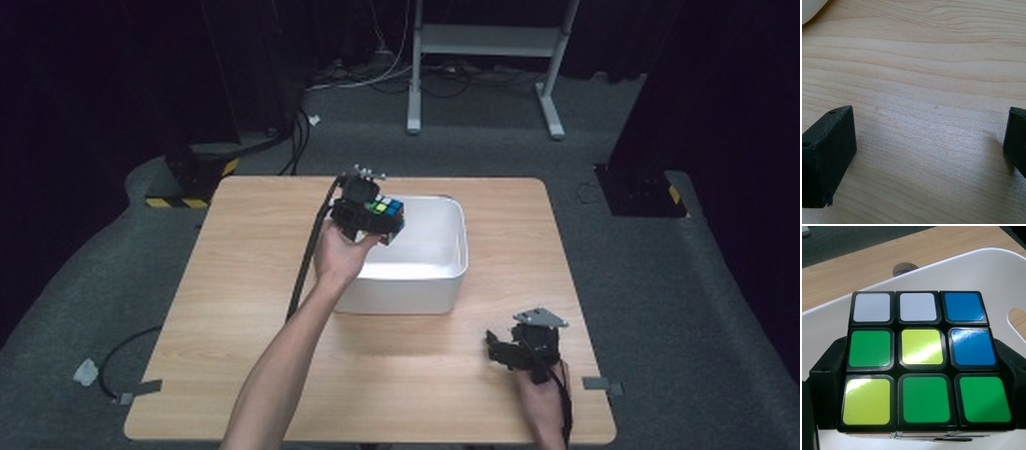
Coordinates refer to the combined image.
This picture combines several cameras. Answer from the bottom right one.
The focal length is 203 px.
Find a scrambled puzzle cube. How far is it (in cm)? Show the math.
Location: (919, 361)
Edge pixels: (845, 364), (998, 364)
Span in the image = 998 − 845 = 153 px
Physical span ≈ 5.9 cm
Distance from the camera = focal length × physical span / span in the image = 203 × 5.9 / 153 = 7.8 cm
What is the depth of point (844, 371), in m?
0.076
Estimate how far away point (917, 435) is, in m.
0.072
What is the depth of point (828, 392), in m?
0.070
